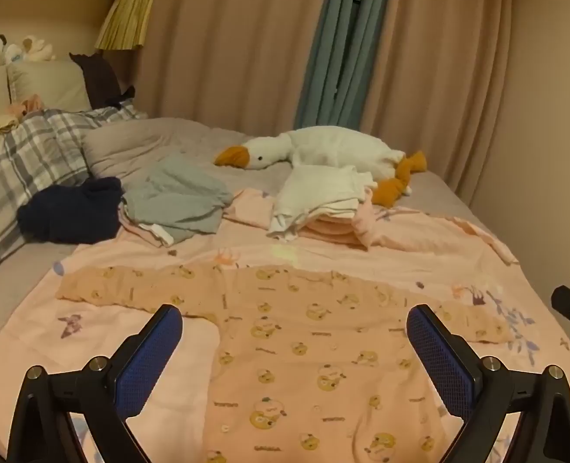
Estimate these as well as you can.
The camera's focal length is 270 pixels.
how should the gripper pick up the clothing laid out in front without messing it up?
pinch just the fabric of the garment at its edges and lift gently, so the bedding underneath doesn't come along.
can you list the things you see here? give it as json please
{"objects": ["peach patterned long-sleeved top", "bed", "floral bedspread", "white plush toy with orange beak and feet", "navy cloth", "grey-green cloth", "pale folded cloth", "plaid fabric", "pillows", "beige curtains", "blue-green curtain", "gripper fingers"]}
How far apart are the small peach long-sleeved shirt at (297,366) and the spot at (436,155) in real space, point to point, in mm?
1511 mm
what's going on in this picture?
a peach long-sleeved top with a yellow pattern is spread out flat on a bed, with a white plush toy and piles of cloth behind it and gripper fingers at the sides.
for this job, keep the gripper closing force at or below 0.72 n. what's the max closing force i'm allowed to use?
the closing force should be no more than 0.72 n.
how far past the spot at (516,285) is the spot at (436,155), depth-wise
In mm, please.
755 mm
How much deeper does the spot at (209,68) sit in the image than the spot at (226,357), in mm?
878 mm
Looking at this photo, what's the depth of the small peach long-sleeved shirt at (297,366), in mm?
371 mm
